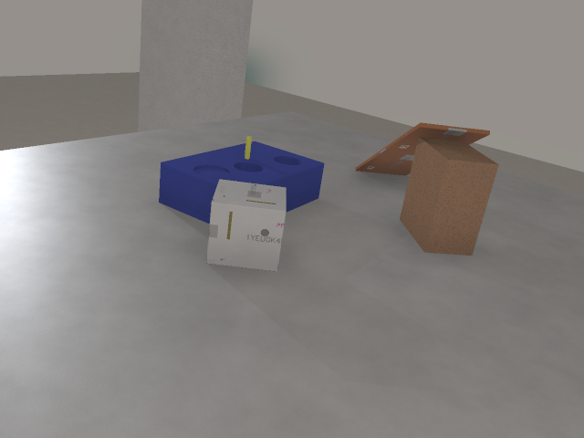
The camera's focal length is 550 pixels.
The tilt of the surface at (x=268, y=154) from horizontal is 1 degree.
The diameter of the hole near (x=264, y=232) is 0.7 centimeters.
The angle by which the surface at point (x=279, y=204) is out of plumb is 90 degrees.
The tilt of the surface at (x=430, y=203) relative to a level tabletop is 90 degrees.
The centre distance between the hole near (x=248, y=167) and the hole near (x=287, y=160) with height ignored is 6.0 centimeters.
